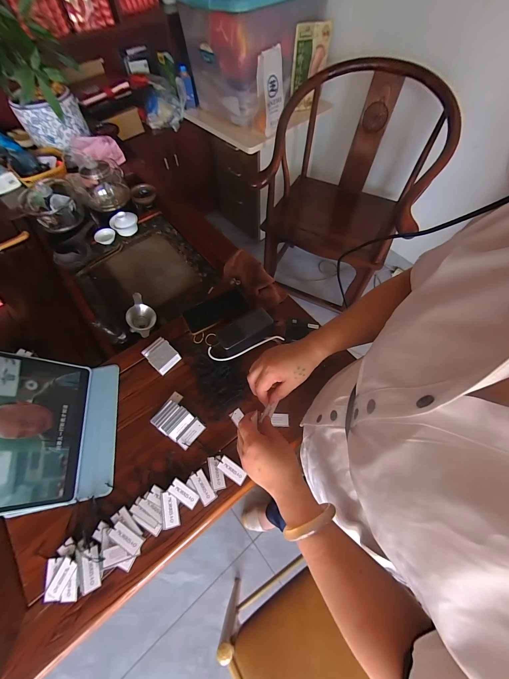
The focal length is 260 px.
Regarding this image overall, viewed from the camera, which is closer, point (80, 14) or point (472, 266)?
point (472, 266)

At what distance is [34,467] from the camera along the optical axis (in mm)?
461

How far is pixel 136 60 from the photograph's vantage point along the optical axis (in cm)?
135.0

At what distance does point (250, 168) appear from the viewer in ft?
4.687

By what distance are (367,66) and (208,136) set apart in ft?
2.451

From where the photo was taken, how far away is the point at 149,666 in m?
0.929

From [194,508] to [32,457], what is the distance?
30.5cm

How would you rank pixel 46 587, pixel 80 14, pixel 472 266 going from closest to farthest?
pixel 472 266
pixel 46 587
pixel 80 14

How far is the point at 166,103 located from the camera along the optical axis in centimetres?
134.9

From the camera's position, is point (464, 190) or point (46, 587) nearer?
point (46, 587)

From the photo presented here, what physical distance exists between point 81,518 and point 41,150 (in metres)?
1.232

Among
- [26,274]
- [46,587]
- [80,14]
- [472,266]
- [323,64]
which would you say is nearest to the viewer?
[472,266]

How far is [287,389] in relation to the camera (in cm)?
40.5

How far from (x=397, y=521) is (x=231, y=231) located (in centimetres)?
183.7

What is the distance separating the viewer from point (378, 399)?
9.04 inches

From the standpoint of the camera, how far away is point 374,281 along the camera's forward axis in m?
1.642

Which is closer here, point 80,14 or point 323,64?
point 80,14

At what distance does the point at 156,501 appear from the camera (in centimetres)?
47.5

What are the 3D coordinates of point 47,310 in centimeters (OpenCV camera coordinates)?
(-65.0, -9.0, 81.3)

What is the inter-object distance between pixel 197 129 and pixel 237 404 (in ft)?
4.828

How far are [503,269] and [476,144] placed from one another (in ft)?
4.701

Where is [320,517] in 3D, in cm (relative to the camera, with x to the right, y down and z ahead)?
(7.7, 20.7, 30.1)

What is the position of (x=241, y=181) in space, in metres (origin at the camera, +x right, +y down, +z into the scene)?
(-0.075, -0.931, 1.524)
